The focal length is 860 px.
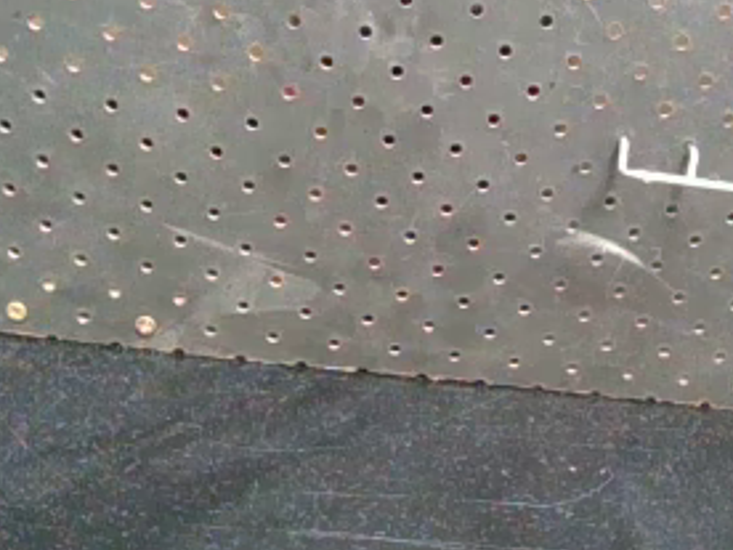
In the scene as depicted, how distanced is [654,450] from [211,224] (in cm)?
20.3

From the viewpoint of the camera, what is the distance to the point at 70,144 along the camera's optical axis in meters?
0.34

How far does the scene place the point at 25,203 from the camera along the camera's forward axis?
350mm

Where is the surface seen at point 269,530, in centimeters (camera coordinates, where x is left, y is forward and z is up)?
(3.2, 29.6, -8.7)

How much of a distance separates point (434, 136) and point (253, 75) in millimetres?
70

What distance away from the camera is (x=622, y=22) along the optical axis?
1.009ft

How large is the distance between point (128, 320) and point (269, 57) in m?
0.13

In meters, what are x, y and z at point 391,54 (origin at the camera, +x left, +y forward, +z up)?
(-0.010, 0.317, 0.081)

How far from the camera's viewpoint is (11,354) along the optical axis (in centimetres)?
36.6

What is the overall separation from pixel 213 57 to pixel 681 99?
0.574ft

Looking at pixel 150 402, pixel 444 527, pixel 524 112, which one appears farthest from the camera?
pixel 150 402

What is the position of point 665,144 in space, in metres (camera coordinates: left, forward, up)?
(-0.116, 0.326, 0.051)

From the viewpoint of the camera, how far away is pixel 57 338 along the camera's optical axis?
14.78 inches

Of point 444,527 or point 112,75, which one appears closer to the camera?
point 444,527

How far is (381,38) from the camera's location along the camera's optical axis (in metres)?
0.32

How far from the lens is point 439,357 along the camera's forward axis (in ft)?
1.22

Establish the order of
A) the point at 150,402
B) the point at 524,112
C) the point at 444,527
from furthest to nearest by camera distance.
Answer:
the point at 150,402
the point at 524,112
the point at 444,527

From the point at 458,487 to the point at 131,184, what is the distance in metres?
0.17

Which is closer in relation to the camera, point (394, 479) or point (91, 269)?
point (394, 479)

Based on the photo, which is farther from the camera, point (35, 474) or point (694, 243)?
point (694, 243)

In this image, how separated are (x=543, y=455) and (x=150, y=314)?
0.564ft

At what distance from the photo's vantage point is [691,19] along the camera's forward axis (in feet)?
1.00

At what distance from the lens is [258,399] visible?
1.160ft
